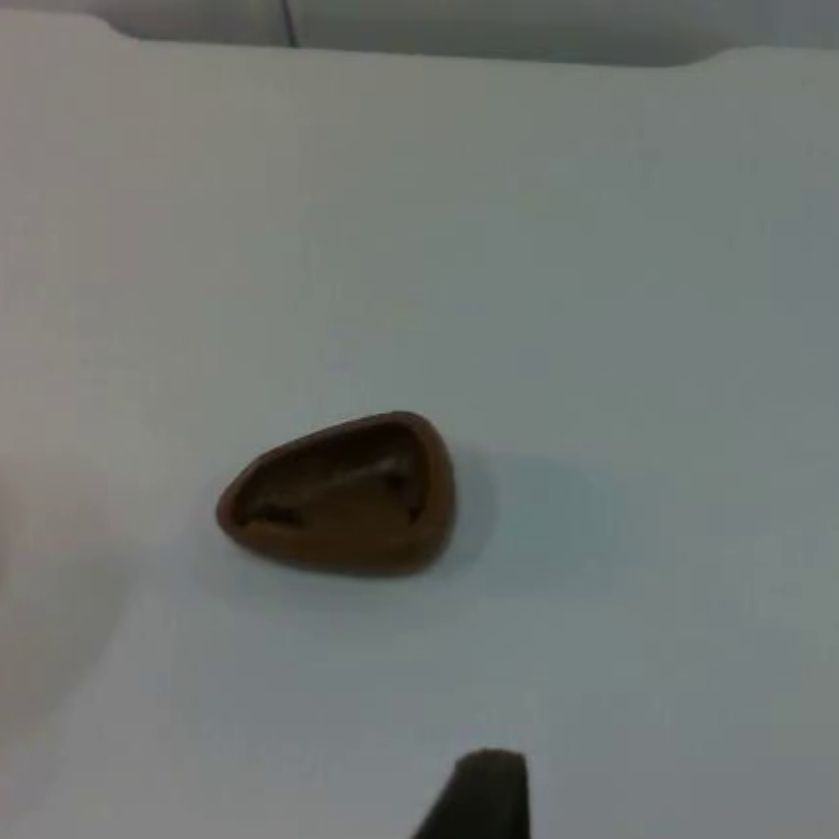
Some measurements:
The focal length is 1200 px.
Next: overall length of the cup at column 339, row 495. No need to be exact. It comes to about 96 millimetres.
